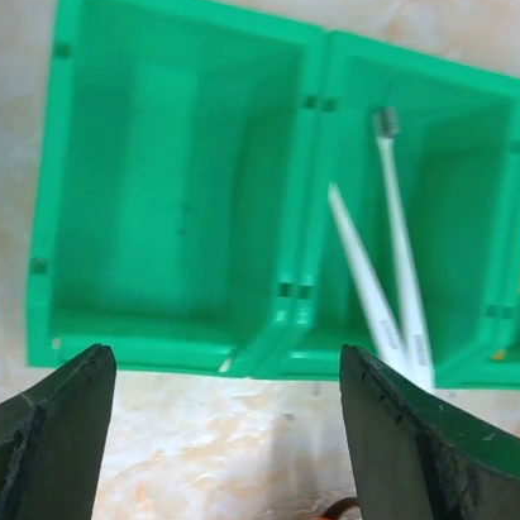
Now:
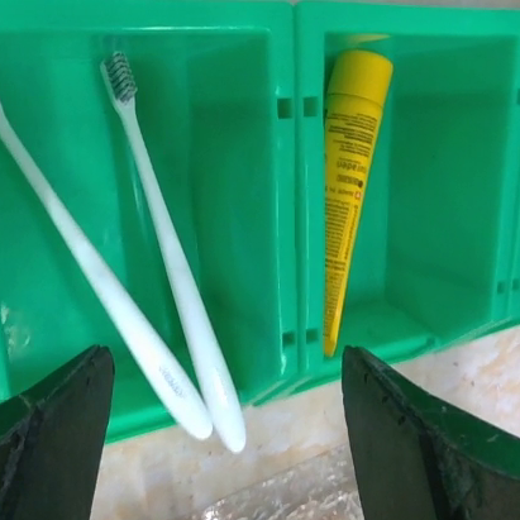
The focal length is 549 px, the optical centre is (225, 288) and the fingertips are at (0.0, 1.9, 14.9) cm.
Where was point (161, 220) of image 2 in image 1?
[397, 224]
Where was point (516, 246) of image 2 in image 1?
out of view
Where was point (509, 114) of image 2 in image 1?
out of view
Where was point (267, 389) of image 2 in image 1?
[455, 356]
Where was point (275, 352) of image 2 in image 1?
[476, 318]
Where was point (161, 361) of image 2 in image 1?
[384, 317]
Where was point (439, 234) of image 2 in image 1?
out of view
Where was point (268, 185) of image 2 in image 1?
[497, 197]
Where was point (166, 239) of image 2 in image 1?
[398, 236]
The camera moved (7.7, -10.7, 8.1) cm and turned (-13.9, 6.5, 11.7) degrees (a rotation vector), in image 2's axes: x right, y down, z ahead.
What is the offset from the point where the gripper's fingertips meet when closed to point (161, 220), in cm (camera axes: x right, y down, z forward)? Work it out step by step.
Same point in image 1: (397, 224)
Lens distortion: small
Corrected for the turn = (397, 224) rotated by (13.9, -6.5, -11.7) degrees = (309, 57)
Shift in y = 57 − 220 = -163 px
Pixels from centre = 57 − 288 = -231 px
Depth = (focal length × move down − pixels from centre × move ahead) ÷ shift = (549 × (-10.7) − (-231) × 8.1) ÷ (-163) = (-5874.3 − (-1871.1)) ÷ (-163) = -4003.2 ÷ (-163) = 24.6 cm
Right of the camera = (x − centre x) × depth ÷ focal length = (161 − 225) × 24.6 ÷ 549 = -2.9 cm
Down from the camera = (y − centre y) × depth ÷ focal length = (220 − 288) × 24.6 ÷ 549 = -3.0 cm
From the fingertips = (right, down, depth) − fingertips = (-2.9, -3.0, 24.6) − (0.0, 1.9, 14.9) = (-2.9, -4.9, 9.7) cm
Between the fingers? no
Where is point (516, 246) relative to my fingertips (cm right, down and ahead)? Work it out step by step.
Same point in image 1: out of view, so can't triangulate
Estimated depth ≈ 26.0 cm
Right of the camera = (x − centre x) × depth ÷ focal length = (516 − 225) × 26.0 ÷ 549 = 13.8 cm
Down from the camera = (y − centre y) × depth ÷ focal length = (246 − 288) × 26.0 ÷ 549 = -2.0 cm
From the fingertips = (right, down, depth) − fingertips = (13.8, -2.0, 26.0) − (0.0, 1.9, 14.9) = (13.8, -3.9, 11.1) cm
Between the fingers? no
